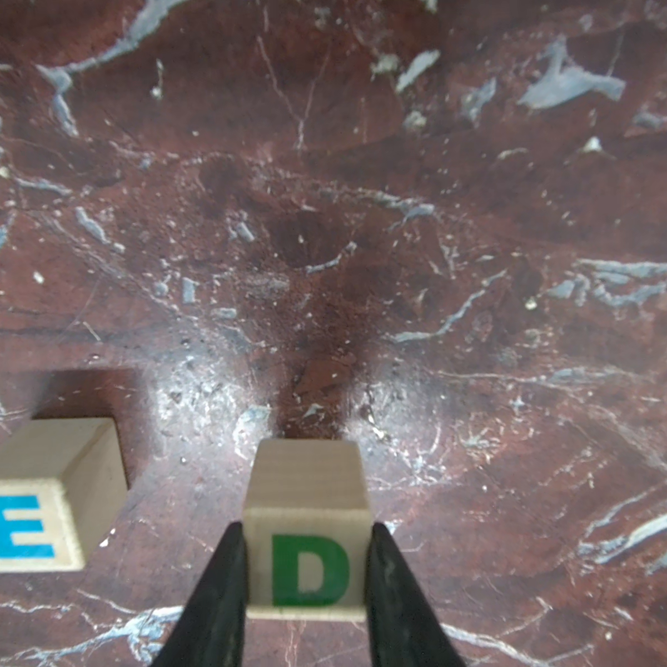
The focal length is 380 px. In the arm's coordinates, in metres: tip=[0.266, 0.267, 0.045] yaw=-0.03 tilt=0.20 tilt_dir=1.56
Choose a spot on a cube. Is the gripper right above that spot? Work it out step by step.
Cube: at (308, 519)
Where the gripper would land: (308, 541)
Gap right in the image ≈ 0.000 m
Gap up in the image ≈ 0.012 m
Image right, in the arm's axes = (cos(yaw), sin(yaw)) = (cos(-0.03), sin(-0.03)) = (1.000, -0.030)
Image up, in the arm's axes = (-sin(yaw), cos(yaw)) = (0.030, 1.000)
Move = gap right · image right + gap up · image up = 0.000 · (1.000, -0.030) + 0.012 · (0.030, 1.000) = (0.000, 0.012) m
New position = tip + move = (0.266, 0.267) + (0.000, 0.012) = (0.266, 0.279) m
Length of the move = √(0.000² + 0.012²) = 0.012 m
Lined up (within 0.02 m)? 0.012 < 0.02, so yes
